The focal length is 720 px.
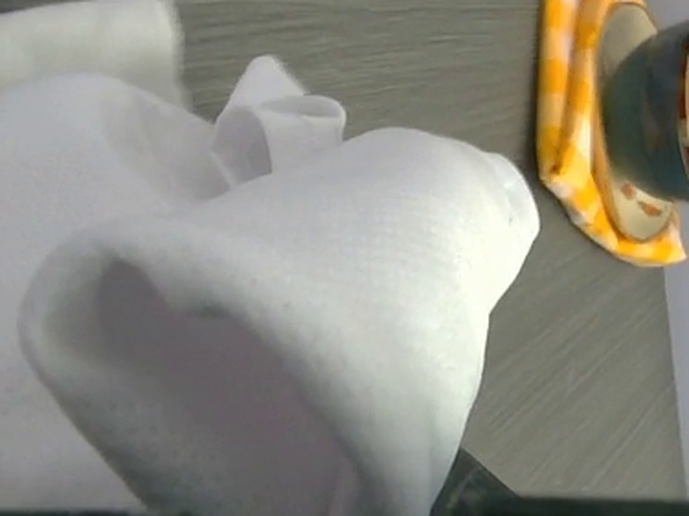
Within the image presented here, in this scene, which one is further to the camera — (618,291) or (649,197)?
(618,291)

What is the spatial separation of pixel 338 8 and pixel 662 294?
498mm

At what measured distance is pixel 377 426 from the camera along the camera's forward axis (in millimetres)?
75

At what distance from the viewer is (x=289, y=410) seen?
0.080 metres

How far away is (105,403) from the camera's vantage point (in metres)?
0.082

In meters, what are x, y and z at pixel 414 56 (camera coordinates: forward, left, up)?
(0.410, -0.040, 0.114)

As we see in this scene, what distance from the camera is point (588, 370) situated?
572 millimetres

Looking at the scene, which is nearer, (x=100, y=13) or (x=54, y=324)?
(x=54, y=324)

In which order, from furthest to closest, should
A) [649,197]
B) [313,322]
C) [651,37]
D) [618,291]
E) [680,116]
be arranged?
[618,291]
[649,197]
[651,37]
[680,116]
[313,322]

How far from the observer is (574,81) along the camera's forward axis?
50.6 cm

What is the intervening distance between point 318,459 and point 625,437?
61.8 centimetres

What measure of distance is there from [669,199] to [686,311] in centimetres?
24.0

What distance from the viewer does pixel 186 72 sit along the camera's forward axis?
0.965ft

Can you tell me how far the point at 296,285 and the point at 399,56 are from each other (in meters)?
0.345

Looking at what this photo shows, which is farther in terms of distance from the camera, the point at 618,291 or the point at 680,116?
the point at 618,291

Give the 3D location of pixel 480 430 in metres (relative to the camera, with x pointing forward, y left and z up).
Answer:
(0.448, -0.086, -0.109)

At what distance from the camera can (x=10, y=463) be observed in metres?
0.110

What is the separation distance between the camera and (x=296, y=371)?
74 mm

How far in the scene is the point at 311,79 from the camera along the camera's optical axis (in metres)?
0.347

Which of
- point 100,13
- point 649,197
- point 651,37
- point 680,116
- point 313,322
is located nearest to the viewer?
point 313,322

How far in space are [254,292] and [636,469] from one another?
0.664m

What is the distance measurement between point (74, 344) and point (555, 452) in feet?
1.629

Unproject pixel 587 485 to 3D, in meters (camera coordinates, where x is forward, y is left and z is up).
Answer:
(0.563, -0.194, -0.183)
